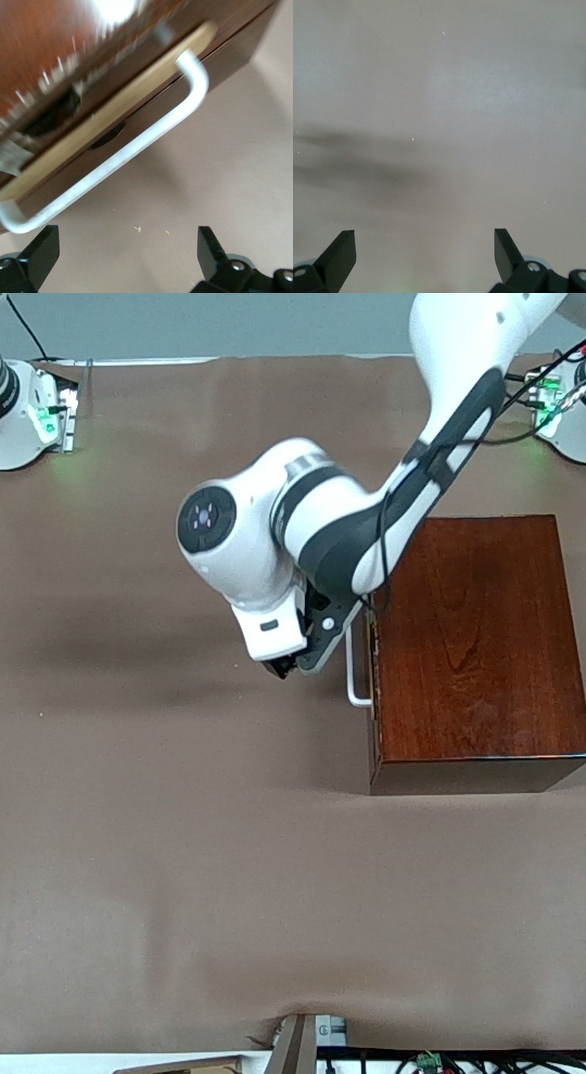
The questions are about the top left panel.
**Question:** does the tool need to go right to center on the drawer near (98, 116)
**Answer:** No

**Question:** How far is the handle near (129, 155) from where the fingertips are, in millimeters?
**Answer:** 61 mm from the fingertips.

